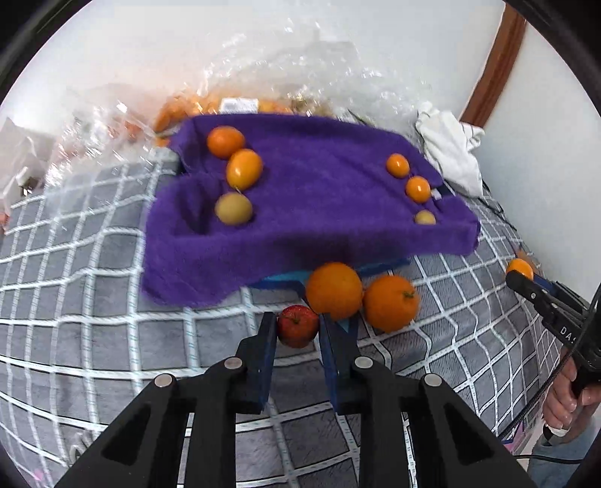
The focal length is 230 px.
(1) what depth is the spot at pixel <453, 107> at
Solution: About 17.2 in.
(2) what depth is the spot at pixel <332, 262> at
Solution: About 6.8 in.
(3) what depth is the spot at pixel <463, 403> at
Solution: About 1.9 in.
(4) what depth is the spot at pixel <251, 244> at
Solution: About 5.6 in.
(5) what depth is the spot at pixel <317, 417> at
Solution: About 4.7 in.
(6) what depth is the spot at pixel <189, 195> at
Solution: About 6.3 in.
